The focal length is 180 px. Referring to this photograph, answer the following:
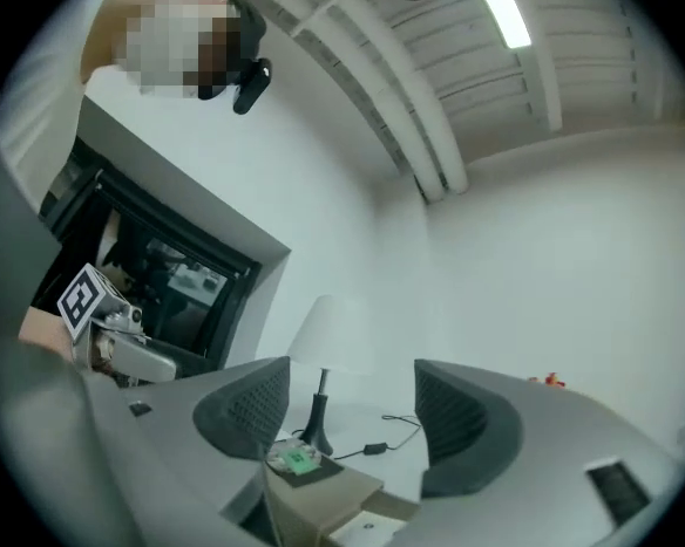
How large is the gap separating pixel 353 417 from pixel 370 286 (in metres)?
0.768

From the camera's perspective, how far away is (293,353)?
13.47 inches

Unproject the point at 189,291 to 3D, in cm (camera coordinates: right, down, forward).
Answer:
(-73.4, 8.3, 69.5)

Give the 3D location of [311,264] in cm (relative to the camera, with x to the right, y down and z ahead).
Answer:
(-14.4, -4.4, 80.9)

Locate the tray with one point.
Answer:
(325, 499)

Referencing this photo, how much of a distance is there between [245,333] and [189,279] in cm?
40.8

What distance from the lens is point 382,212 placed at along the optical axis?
4.823 feet

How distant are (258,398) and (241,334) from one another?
74.8 cm

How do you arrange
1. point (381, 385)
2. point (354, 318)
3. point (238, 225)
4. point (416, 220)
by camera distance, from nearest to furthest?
point (354, 318), point (238, 225), point (381, 385), point (416, 220)

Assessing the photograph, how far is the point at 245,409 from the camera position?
49mm

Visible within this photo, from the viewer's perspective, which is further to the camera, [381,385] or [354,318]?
[381,385]

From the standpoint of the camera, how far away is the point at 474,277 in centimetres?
93.2

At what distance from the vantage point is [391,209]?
142.8cm

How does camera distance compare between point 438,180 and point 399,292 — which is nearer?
point 399,292

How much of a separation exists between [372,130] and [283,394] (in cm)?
176.1

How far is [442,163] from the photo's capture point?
3.777 feet

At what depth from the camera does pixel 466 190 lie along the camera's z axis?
1.241 metres

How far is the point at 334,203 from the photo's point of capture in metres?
1.076
